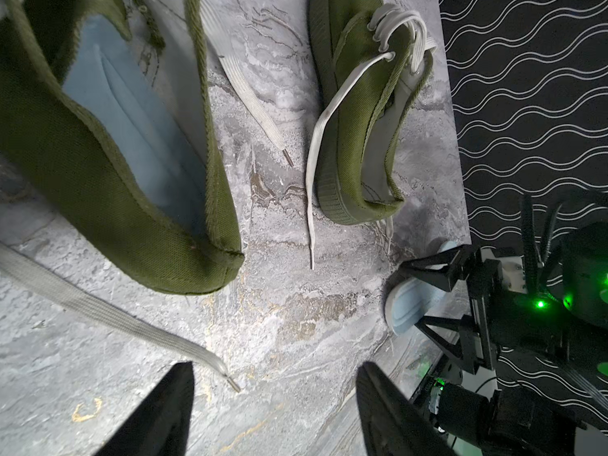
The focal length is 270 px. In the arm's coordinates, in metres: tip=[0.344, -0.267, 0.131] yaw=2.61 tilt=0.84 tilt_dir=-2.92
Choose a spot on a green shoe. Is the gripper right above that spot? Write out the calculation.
Green shoe: at (368, 92)
Going straight down, the gripper lands at: (167, 314)
Offset right in the image ~ 0.142 m
Offset up in the image ~ 0.165 m
Image right, in the arm's axes = (cos(yaw), sin(yaw)) = (cos(2.61), sin(2.61)) = (-0.862, 0.507)
Image up, in the arm's axes = (-sin(yaw), cos(yaw)) = (-0.507, -0.862)
Move = offset right * image right + offset up * image up = 0.142 * (-0.862, 0.507) + 0.165 * (-0.507, -0.862) = (-0.206, -0.070) m
Goal = tip + move = (0.344, -0.267) + (-0.206, -0.070) = (0.138, -0.337) m
Length of the move = sqrt((-0.206)**2 + (-0.070)**2) = 0.218 m
Lined up (within 0.02 m)? 0.218 >= 0.02, so no
